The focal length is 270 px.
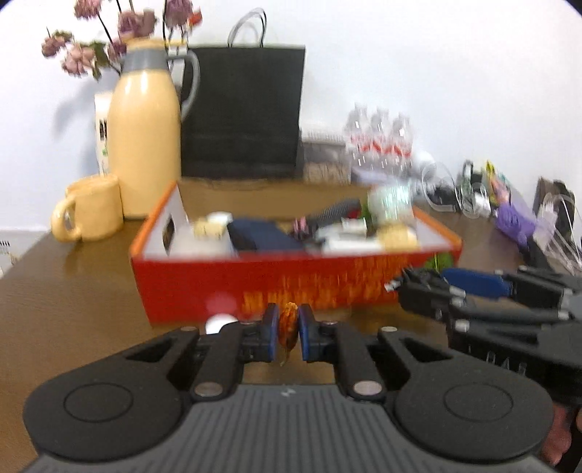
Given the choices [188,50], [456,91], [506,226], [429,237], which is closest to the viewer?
[429,237]

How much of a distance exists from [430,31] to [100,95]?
85.5 cm

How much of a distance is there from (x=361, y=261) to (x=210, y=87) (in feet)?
1.563

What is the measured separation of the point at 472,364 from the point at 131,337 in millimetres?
240

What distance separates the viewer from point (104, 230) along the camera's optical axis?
13.64 inches

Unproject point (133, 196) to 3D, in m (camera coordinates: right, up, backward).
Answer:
(-0.260, 0.078, -0.395)

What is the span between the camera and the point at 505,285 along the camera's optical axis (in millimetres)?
159

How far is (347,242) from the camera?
295 mm

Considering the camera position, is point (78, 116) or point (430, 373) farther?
point (78, 116)

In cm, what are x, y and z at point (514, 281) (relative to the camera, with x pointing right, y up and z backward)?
(17.4, -2.9, -15.5)

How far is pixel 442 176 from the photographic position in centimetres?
70.8

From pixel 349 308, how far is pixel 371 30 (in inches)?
27.12

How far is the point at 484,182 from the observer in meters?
0.722

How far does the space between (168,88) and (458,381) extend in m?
0.501

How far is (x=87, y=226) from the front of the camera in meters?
0.326

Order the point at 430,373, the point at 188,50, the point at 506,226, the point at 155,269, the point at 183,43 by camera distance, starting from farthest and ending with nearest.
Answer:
the point at 506,226, the point at 188,50, the point at 183,43, the point at 155,269, the point at 430,373

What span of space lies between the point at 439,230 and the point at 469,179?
57.8cm

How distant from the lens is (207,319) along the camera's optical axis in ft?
0.732

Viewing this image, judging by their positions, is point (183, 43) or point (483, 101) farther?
point (483, 101)

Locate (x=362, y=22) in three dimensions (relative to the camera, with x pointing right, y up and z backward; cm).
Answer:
(18.9, 57.0, -50.9)

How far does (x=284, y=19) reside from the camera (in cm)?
49.6

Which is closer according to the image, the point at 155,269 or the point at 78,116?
the point at 155,269

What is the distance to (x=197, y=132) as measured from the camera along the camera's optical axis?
1.683ft
